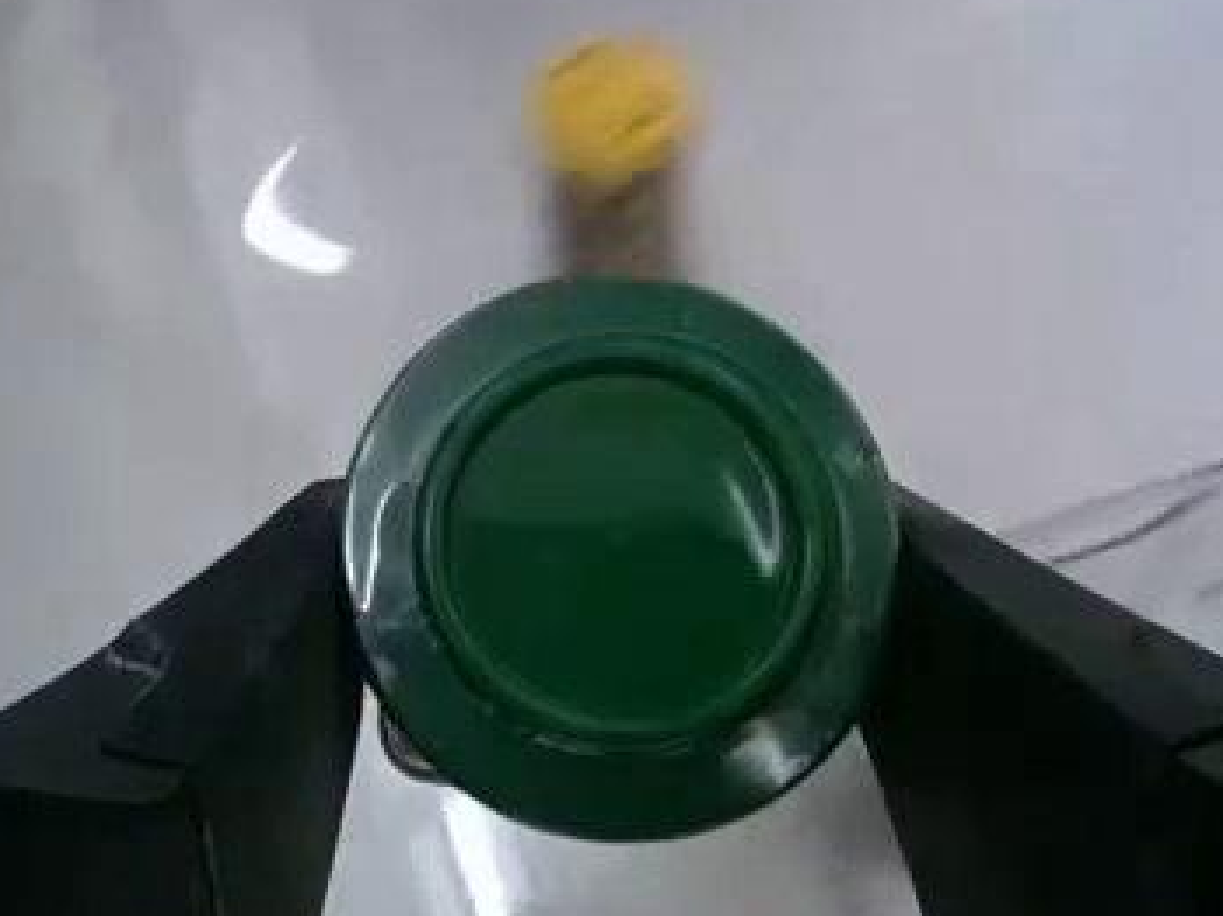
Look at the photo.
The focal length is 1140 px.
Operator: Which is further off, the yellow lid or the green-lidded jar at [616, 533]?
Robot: the yellow lid
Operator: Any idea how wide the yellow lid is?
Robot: 46mm
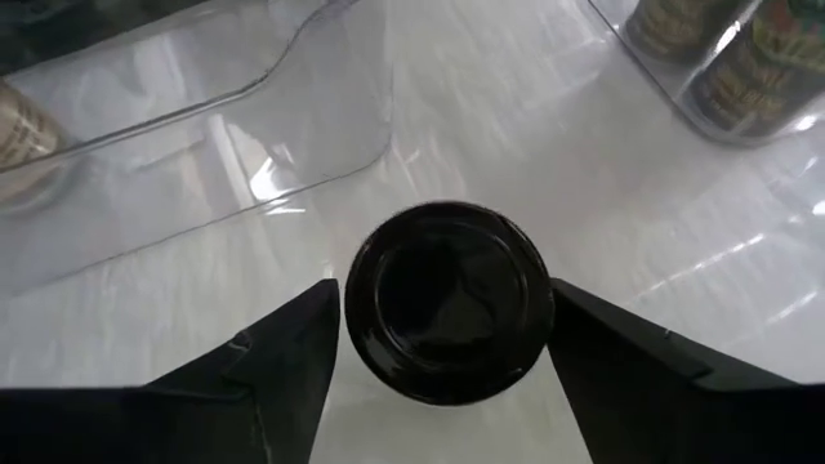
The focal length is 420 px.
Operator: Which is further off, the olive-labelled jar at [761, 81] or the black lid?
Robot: the olive-labelled jar
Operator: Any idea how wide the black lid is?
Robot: 43mm
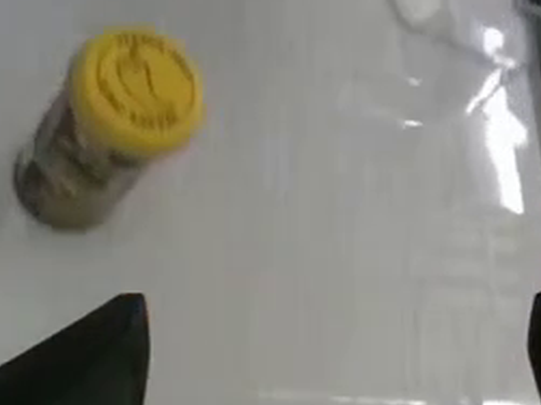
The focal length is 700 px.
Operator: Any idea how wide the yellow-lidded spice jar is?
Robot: 39mm
